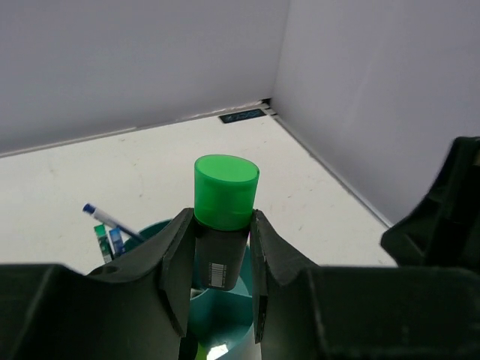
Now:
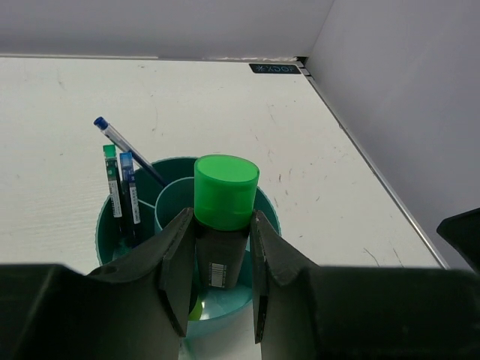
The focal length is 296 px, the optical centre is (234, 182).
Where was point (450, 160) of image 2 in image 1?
[411, 168]
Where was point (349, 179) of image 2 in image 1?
[326, 203]
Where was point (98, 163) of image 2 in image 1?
[95, 237]
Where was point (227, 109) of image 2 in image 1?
hidden
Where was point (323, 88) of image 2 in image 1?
[290, 123]
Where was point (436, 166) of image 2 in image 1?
[401, 175]
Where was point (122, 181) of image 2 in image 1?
[115, 253]
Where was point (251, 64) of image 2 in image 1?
[221, 116]
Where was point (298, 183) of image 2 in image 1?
[280, 217]
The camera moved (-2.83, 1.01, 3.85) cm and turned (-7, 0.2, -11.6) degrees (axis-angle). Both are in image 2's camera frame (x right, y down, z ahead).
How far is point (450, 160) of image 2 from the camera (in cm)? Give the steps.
Match in image 1: (411, 168)
Lens distortion: small
Without the rotation = (411, 168) rotated by (7, -0.2, 11.6) degrees = (413, 168)
Shift in x = 413 - 450 = -37 px
Pixels from centre = 413 - 234 = 179 px
Depth = (focal length * move right - pixels from centre * move ahead) / shift = (296 * (-2.83) - 179 * 3.85) / (-37) = (-837.68 - 689.15) / (-37) = -1526.83 / (-37) = 41.3 cm
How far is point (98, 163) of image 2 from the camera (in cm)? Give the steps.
Match in image 1: (95, 237)
Lens distortion: small
Without the rotation = (95, 237) rotated by (7, -0.2, 11.6) degrees = (91, 172)
Shift in y = 172 - 163 = 9 px, too small to triangulate
Depth by eye: about 37.1 cm
